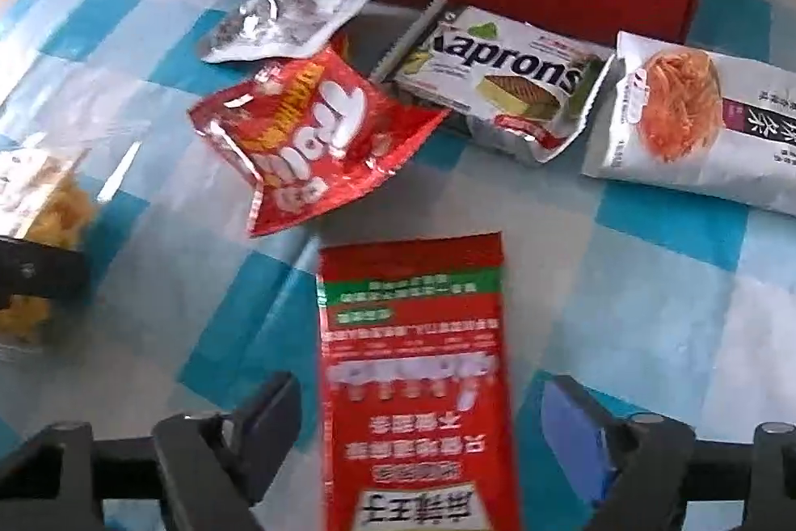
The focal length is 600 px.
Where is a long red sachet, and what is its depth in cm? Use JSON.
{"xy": [416, 389], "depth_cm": 16.0}
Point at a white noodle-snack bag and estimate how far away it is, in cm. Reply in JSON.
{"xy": [755, 146], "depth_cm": 18.7}
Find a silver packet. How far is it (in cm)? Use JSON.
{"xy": [287, 21], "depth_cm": 23.8}
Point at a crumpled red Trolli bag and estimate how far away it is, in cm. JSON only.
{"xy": [311, 138], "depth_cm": 21.6}
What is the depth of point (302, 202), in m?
0.205
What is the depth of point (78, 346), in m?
0.205
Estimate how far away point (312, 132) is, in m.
0.216
